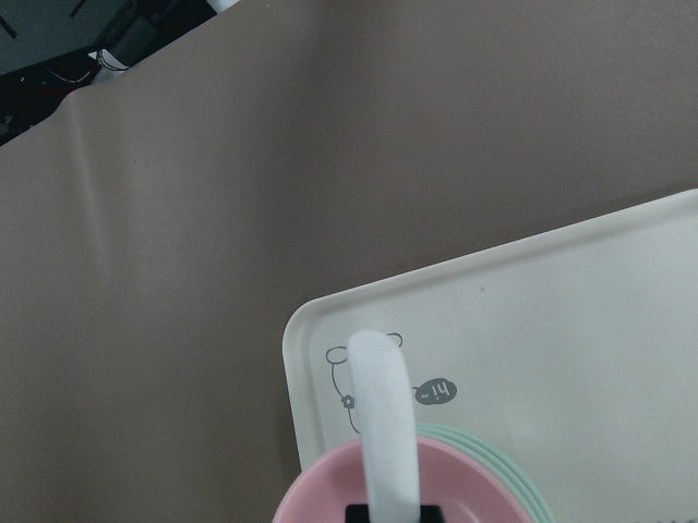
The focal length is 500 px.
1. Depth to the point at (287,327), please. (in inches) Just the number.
14.7
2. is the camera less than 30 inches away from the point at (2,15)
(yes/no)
yes
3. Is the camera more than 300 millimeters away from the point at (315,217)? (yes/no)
yes
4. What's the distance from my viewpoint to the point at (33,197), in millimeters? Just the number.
550
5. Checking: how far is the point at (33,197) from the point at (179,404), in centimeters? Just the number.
30.6
